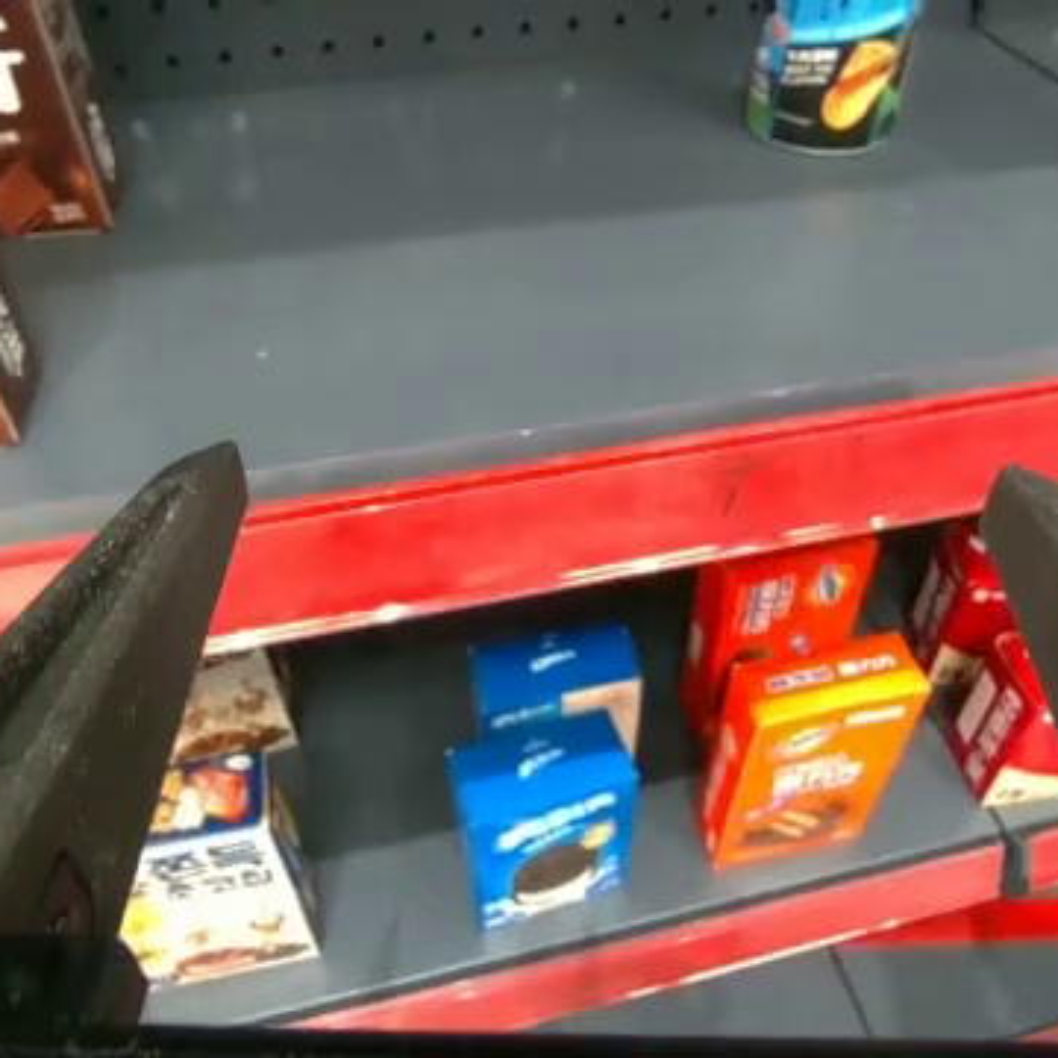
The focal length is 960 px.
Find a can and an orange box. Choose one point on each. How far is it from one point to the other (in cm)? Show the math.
Can: at (836, 42), depth ≈ 38.5 cm
Orange box: at (821, 709), depth ≈ 46.9 cm
Gap across the image ≈ 28.4 cm
Depth gap = 46.9 - 38.5 = 8.4 cm
Straight-line distance = √(gap across the image² + depth gap²) = √(28.4² + 8.4²) = 29.6 cm
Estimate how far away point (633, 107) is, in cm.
44.6
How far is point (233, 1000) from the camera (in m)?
0.519
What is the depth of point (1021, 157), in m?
0.417
